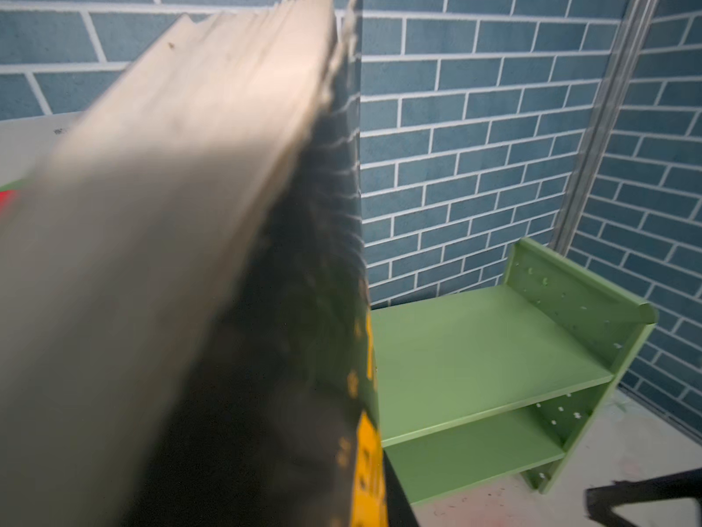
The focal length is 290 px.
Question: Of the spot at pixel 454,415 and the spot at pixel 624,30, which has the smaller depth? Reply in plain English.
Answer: Closer: the spot at pixel 454,415

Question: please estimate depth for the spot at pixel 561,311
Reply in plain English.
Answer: It's roughly 41.0 cm from the lens.

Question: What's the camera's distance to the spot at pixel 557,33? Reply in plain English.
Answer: Roughly 53.0 cm from the viewpoint.

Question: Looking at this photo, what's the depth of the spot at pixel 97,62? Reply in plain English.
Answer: 30.3 cm.

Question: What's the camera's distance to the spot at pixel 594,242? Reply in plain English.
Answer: Roughly 71.6 cm from the viewpoint.

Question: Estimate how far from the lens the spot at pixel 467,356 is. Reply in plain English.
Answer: Estimated at 37.2 cm.

